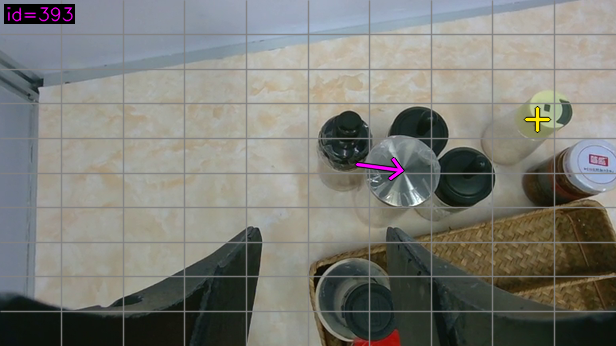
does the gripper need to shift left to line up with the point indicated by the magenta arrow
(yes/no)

no

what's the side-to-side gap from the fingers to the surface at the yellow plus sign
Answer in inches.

right: 9.3 inches

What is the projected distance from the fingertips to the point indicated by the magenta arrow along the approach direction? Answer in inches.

~5.3 inches

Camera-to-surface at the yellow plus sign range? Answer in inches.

~14.8 inches

